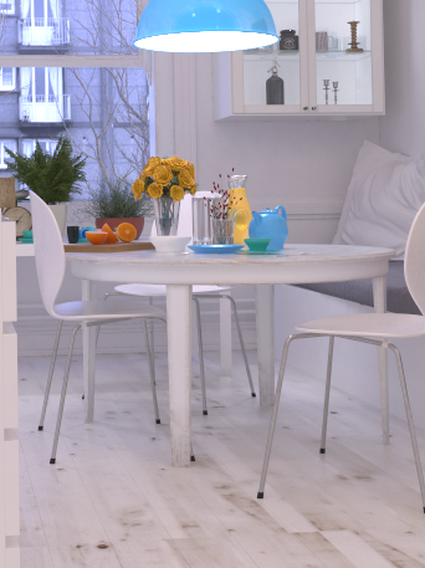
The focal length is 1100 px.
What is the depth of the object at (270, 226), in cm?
389.9
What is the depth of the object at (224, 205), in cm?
385.5
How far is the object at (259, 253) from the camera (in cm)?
355.4
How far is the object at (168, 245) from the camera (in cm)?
380.4
